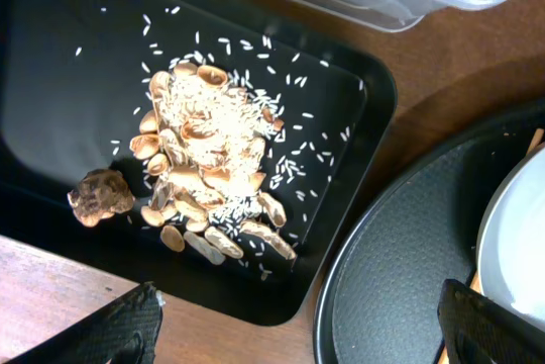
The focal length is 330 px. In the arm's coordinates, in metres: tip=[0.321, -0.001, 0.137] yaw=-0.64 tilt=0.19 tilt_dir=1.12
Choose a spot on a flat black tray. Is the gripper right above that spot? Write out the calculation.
Flat black tray: pixel (38, 91)
Where the gripper would land: (308, 175)
Offset right in the picture ≈ -0.188 m
Offset up in the picture ≈ 0.057 m
Picture right, in the arm's axes = (cos(yaw), sin(yaw)) = (cos(-0.64), sin(-0.64)) = (0.802, -0.597)
Picture up, in the arm's axes = (-sin(yaw), cos(yaw)) = (0.597, 0.802)
Move = offset right · picture right + offset up · picture up = -0.188 · (0.802, -0.597) + 0.057 · (0.597, 0.802) = (-0.117, 0.158) m
Goal = tip + move = (0.321, -0.001) + (-0.117, 0.158) = (0.204, 0.157) m
Distance to move = √((-0.117)² + 0.158²) = 0.197 m
Lined up (within 0.02 m)? 0.197 ≥ 0.02, so no
